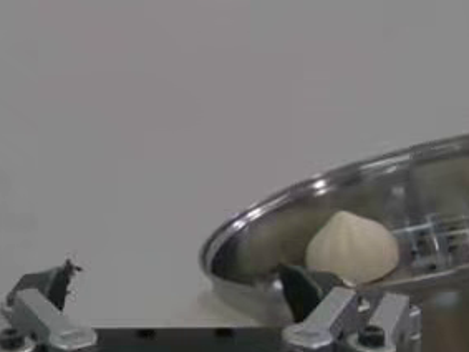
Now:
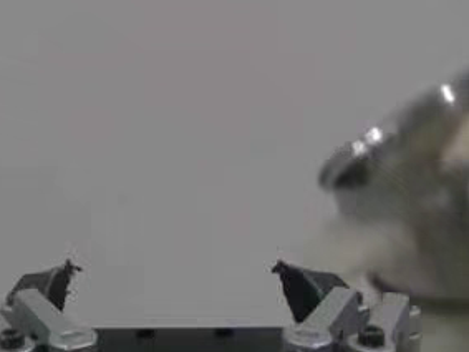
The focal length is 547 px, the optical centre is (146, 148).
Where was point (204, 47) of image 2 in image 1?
[122, 89]
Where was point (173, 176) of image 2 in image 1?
[73, 207]
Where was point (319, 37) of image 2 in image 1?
[228, 98]
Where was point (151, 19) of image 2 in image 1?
[76, 53]
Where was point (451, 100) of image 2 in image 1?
[326, 190]
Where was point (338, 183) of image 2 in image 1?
[216, 258]
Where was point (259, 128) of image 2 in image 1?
[161, 173]
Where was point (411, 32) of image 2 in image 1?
[309, 108]
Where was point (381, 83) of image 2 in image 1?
[276, 150]
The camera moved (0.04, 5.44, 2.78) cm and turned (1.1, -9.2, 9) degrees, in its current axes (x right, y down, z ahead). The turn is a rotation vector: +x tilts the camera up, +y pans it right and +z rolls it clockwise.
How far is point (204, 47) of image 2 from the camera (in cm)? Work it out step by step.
Same point in image 1: (122, 89)
Lens distortion: small
With the camera's turn undone = (122, 89) rotated by (-1.1, 9.2, -9) degrees = (202, 97)
Disparity in y = 97 - 47 = 50 px
Pixels from centre = 97 - 148 = -51 px
Depth = (focal length · move down - pixels from centre · move ahead) / disparity = (547 · 5.44 - (-51) · 2.78) / 50 = (2975.68 - (-141.78)) / 50 = 3117.46 / 50 = 62.3 cm
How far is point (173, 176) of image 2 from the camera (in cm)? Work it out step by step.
Same point in image 1: (73, 207)
Lens distortion: small
With the camera's turn undone = (73, 207) rotated by (-1.1, 9.2, -9) degrees = (172, 221)
Disparity in y = 221 - 176 = 45 px
Pixels from centre = 221 - 148 = 73 px
Depth = (focal length · move down - pixels from centre · move ahead) / disparity = (547 · 5.44 - 73 · 2.78) / 45 = (2975.68 - 202.94) / 45 = 2772.74 / 45 = 61.6 cm
